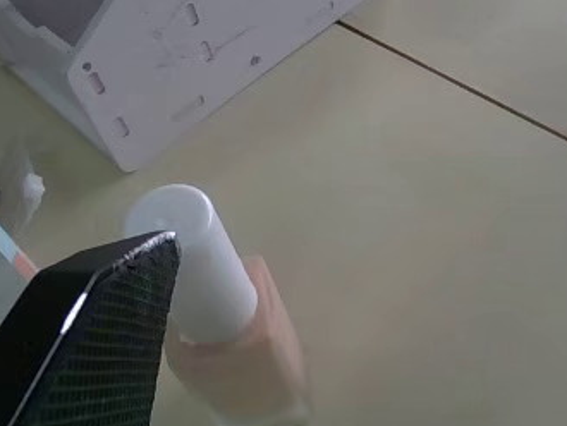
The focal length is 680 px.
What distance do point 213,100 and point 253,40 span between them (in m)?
0.036

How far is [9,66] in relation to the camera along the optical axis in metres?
0.389

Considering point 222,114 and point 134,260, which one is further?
point 222,114

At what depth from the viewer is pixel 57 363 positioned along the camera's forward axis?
2.60 inches

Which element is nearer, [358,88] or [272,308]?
[272,308]

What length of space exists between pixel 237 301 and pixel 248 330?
0.040 feet

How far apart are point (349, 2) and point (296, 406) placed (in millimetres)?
235

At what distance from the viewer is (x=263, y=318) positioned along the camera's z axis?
193 millimetres

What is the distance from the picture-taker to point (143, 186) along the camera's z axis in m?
0.325

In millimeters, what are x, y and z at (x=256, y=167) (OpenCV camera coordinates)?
(-12, -22, 317)

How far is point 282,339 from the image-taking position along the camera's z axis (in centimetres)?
20.4

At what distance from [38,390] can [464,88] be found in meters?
0.292

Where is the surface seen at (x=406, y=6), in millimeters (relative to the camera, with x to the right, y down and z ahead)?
(68, -116, 368)

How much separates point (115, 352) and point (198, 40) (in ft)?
0.843

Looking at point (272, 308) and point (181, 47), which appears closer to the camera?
point (272, 308)

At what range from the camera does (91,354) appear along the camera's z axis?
0.240 feet

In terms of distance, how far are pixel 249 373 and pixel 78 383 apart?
0.134 metres

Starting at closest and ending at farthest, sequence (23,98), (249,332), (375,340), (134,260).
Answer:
(134,260)
(249,332)
(375,340)
(23,98)

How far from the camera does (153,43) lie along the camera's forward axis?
0.987 feet

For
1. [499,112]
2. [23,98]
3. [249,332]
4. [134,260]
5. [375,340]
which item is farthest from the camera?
[23,98]

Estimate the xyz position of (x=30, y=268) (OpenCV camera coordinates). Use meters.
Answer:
(-0.087, 0.019, 0.240)

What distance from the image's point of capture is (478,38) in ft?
1.113

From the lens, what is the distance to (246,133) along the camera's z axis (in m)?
0.334
